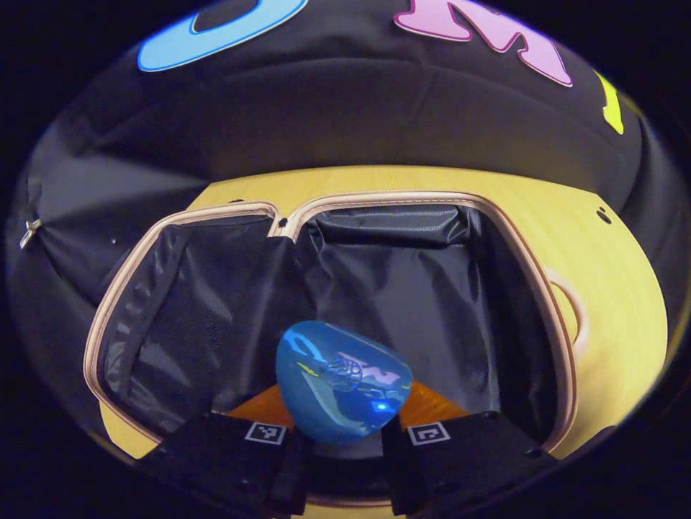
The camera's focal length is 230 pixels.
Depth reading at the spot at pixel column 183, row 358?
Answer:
About 16 cm
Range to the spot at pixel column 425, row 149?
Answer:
About 37 cm
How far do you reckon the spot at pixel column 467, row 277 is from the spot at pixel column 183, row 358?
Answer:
About 31 cm
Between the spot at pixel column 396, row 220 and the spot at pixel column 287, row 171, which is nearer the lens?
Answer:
The spot at pixel column 396, row 220
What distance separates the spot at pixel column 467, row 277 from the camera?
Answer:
About 23 cm
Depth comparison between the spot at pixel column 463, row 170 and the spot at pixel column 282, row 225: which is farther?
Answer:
The spot at pixel column 463, row 170
